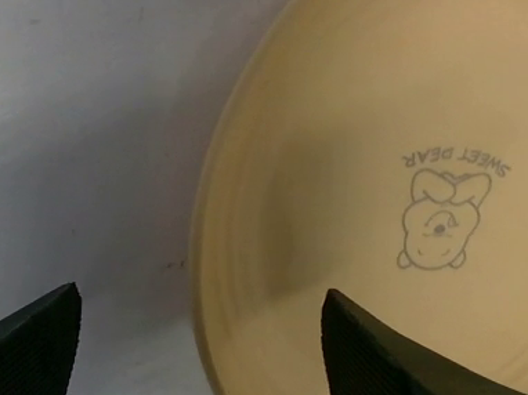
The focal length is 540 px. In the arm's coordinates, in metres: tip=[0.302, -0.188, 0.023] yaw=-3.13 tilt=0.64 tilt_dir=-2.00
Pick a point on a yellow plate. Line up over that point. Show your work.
Yellow plate: pixel (437, 145)
Spot straight below the gripper: (197, 296)
Gap right in the image ~ 0.081 m
Gap up in the image ~ 0.037 m
Image right, in the arm's axes = (cos(yaw), sin(yaw)) = (cos(-3.13), sin(-3.13)) = (-1.000, -0.012)
Image up, in the arm's axes = (-sin(yaw), cos(yaw)) = (0.012, -1.000)
Move = gap right * image right + gap up * image up = 0.081 * (-1.000, -0.012) + 0.037 * (0.012, -1.000) = (-0.081, -0.038) m
Goal = tip + move = (0.302, -0.188) + (-0.081, -0.038) = (0.221, -0.226) m
Distance to move = sqrt((-0.081)**2 + (-0.038)**2) = 0.089 m
Lined up before moving (within 0.02 m)? 0.089 >= 0.02, so no
